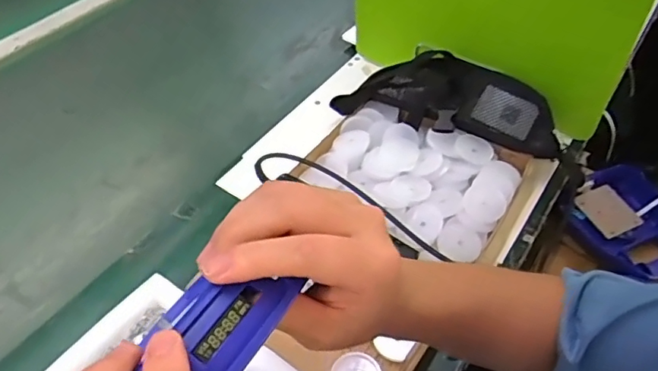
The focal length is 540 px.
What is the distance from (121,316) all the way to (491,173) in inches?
18.62

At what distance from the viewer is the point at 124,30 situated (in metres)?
1.09

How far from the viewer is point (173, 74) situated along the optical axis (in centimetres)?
120.2

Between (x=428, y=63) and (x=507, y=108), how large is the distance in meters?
0.13

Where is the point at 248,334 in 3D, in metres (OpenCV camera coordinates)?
(-0.038, 0.069, 0.251)

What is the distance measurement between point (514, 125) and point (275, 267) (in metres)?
0.55

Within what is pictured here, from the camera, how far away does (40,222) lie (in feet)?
2.31

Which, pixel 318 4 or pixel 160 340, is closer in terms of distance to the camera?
pixel 160 340

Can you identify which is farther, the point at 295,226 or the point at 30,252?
the point at 30,252

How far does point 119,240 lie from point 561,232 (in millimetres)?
610

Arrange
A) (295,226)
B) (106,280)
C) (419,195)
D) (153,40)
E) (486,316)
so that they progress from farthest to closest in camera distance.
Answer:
1. (153,40)
2. (419,195)
3. (106,280)
4. (486,316)
5. (295,226)

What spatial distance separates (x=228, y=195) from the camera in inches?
28.76

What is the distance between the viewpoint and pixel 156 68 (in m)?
1.17

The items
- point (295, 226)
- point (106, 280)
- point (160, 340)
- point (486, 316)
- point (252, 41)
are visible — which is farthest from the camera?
point (252, 41)

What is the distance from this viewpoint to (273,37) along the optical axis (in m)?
1.29

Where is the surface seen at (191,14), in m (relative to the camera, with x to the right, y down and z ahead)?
(-0.303, -0.375, 1.181)

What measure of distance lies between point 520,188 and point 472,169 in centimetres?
6.6

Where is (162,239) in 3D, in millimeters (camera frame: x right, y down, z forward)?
(-208, 67, 673)

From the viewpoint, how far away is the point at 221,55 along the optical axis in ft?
4.16

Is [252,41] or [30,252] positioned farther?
[252,41]

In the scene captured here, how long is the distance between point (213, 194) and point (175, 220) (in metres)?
0.06

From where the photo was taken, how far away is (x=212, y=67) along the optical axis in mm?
1264

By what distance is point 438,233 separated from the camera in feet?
2.12
